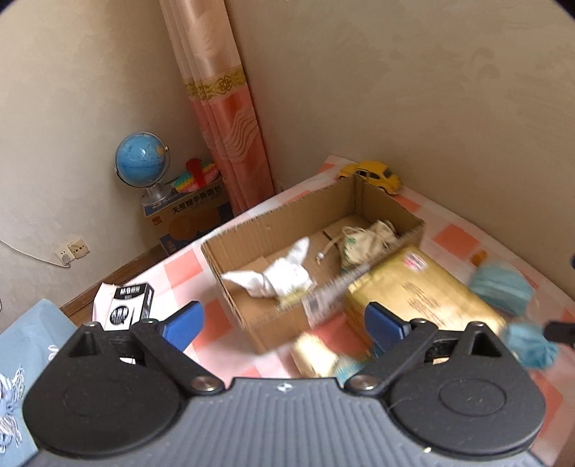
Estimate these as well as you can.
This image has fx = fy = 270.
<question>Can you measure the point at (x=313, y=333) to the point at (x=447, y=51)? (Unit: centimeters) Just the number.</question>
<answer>39.1</answer>
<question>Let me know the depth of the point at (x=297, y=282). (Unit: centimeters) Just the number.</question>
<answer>29.4</answer>
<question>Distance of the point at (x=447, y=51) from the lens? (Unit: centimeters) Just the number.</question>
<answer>23.0</answer>
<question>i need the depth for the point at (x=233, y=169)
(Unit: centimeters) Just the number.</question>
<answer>82.5</answer>
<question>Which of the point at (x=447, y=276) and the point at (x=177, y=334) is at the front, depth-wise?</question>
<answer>point at (x=177, y=334)</answer>
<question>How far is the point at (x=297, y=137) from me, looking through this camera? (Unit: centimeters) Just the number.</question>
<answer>67.1</answer>
